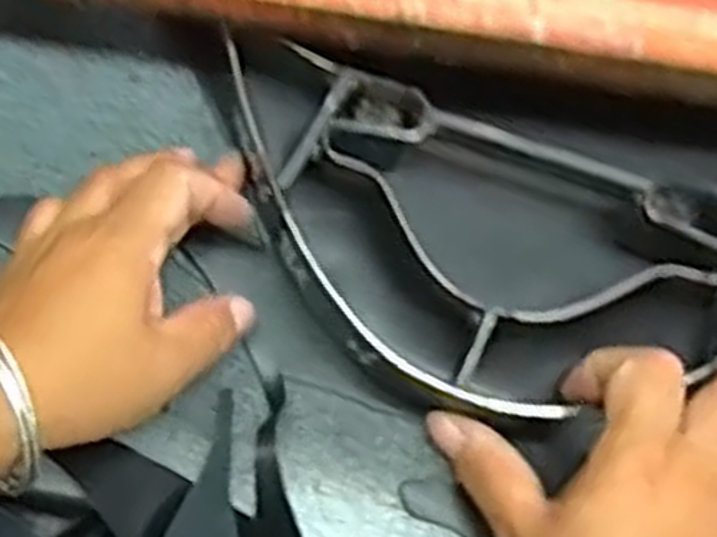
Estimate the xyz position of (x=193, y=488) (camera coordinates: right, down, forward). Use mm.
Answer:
(-63, 84, 417)

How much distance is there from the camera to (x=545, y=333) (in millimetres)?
461

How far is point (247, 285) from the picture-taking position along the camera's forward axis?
1.514 feet

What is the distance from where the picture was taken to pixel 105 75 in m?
0.480

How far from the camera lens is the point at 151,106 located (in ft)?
1.581

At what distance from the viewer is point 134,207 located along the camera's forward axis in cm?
40.5

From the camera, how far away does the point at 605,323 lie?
0.469 m

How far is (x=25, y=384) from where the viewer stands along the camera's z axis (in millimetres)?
366

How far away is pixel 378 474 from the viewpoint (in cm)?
44.8

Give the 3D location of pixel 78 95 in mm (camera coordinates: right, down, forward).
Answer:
(-122, -76, 476)

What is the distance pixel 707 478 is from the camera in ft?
1.363

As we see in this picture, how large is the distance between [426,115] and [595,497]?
162 millimetres

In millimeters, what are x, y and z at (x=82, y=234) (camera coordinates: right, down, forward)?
(-102, -13, 400)
